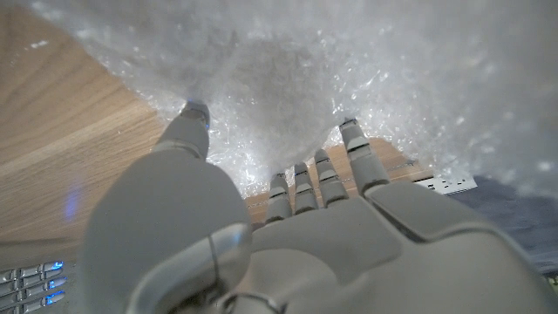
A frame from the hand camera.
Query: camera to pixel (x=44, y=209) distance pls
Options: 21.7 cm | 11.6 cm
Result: 21.7 cm
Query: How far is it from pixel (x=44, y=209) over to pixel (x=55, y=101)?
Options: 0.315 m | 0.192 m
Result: 0.192 m
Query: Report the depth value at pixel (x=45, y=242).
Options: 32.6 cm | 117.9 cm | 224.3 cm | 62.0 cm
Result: 32.6 cm
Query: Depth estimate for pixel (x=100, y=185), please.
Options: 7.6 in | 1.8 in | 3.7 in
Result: 7.6 in
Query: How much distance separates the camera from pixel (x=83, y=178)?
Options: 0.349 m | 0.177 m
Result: 0.177 m
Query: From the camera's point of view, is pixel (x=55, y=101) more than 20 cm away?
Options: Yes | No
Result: No
